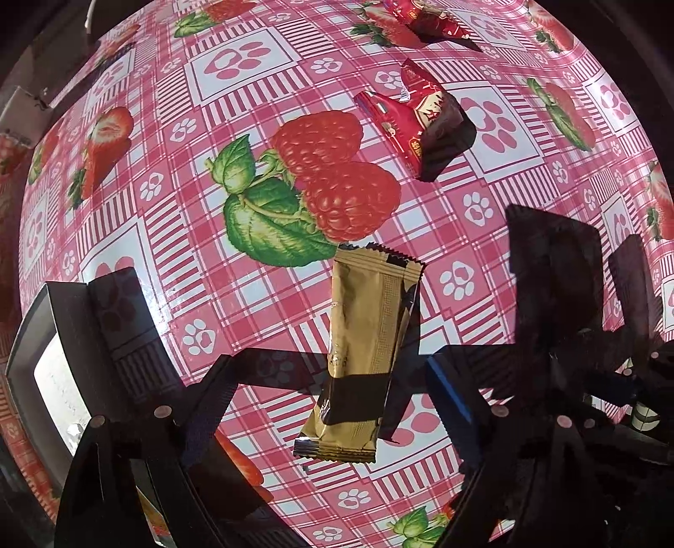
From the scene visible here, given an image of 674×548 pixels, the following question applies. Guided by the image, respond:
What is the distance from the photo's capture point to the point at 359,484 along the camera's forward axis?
0.343ft

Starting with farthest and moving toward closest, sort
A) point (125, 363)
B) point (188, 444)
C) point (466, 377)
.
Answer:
point (125, 363) → point (466, 377) → point (188, 444)

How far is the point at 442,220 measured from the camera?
4.21 inches

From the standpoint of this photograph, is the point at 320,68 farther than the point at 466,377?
Yes

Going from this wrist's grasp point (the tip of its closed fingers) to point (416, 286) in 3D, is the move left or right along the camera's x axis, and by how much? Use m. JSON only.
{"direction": "right", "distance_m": 0.033}

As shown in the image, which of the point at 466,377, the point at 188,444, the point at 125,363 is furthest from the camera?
the point at 125,363

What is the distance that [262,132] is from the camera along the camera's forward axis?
0.108m

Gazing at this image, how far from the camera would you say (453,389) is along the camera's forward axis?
7.7 centimetres

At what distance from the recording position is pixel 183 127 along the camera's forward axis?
10.9cm

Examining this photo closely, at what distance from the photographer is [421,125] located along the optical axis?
0.089 metres

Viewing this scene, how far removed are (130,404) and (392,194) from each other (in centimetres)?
17.9

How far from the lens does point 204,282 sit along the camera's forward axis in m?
0.107

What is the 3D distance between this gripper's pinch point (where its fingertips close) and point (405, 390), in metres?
0.043

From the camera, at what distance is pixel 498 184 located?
10.8 centimetres

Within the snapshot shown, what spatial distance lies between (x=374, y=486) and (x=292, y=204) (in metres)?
0.145

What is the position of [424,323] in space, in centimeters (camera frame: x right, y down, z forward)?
(4.0, 1.5, 10.6)

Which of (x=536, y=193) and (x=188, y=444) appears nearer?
(x=188, y=444)

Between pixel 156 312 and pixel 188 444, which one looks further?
pixel 156 312

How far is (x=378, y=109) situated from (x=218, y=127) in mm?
82

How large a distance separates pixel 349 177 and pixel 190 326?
10.0 centimetres

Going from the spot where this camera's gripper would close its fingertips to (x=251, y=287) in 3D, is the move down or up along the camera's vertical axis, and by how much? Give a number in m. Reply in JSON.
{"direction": "up", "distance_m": 0.035}

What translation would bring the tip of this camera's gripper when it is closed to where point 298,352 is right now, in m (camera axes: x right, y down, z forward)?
(-0.014, -0.007, -0.024)

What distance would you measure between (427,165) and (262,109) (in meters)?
0.089

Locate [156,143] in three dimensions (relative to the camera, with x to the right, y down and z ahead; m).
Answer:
(-0.104, -0.085, 0.109)

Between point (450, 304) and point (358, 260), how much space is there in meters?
0.047

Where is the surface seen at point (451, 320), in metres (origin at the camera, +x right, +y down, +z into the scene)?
(0.053, 0.015, 0.106)

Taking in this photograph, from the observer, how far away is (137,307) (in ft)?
0.351
